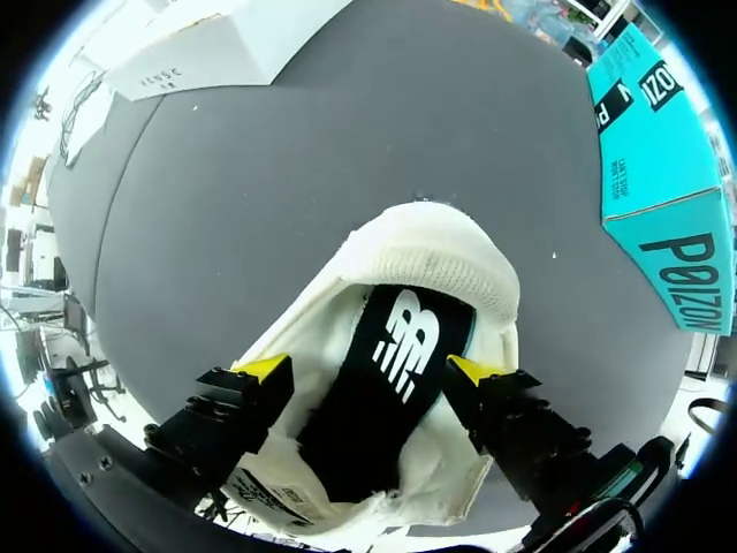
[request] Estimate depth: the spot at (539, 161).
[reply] 0.160 m
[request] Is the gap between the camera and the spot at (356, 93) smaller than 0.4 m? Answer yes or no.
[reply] yes
